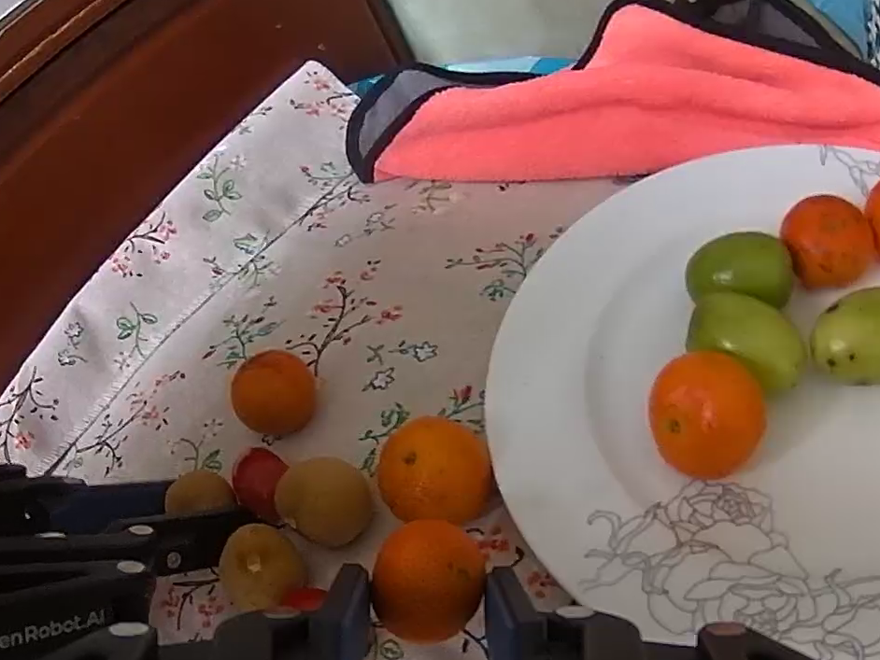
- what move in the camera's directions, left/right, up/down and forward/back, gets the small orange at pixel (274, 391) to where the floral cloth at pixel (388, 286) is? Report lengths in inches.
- Right: 1.5 in / up: 1.8 in / forward: 1.7 in
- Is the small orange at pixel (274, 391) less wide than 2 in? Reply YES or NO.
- YES
